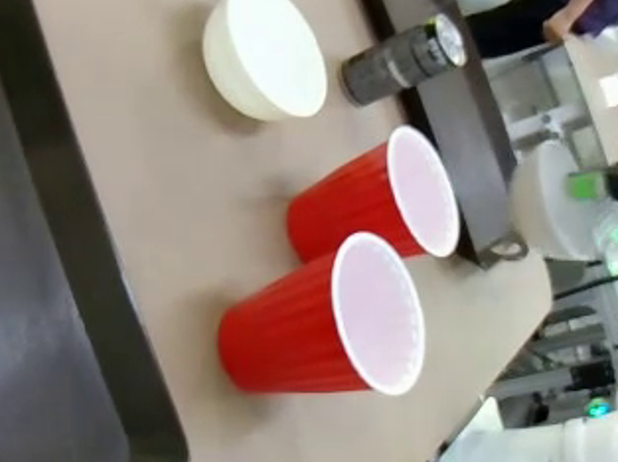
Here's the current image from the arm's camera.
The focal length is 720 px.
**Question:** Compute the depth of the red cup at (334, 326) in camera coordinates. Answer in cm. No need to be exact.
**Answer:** ~40 cm.

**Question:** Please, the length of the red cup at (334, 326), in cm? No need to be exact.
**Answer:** ~13 cm.

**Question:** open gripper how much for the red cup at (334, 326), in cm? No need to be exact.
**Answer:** ~8 cm.

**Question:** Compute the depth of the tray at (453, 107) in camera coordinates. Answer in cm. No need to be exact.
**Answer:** ~88 cm.

